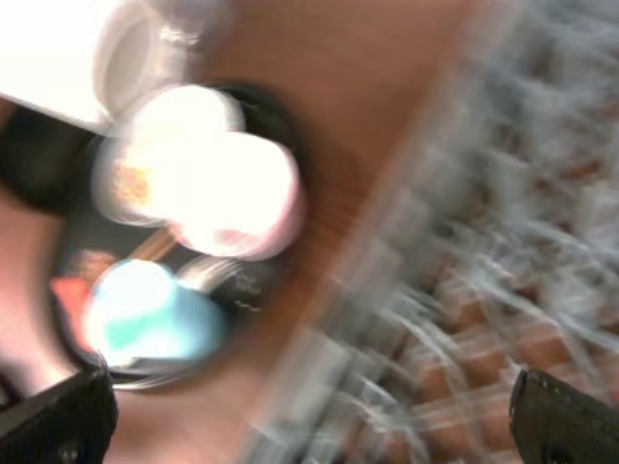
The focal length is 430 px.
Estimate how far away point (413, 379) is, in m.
0.30
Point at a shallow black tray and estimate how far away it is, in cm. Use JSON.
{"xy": [90, 233], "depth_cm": 53.0}
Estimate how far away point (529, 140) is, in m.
0.33
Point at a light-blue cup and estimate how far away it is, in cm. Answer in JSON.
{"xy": [154, 320], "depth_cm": 31.8}
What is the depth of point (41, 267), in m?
0.55
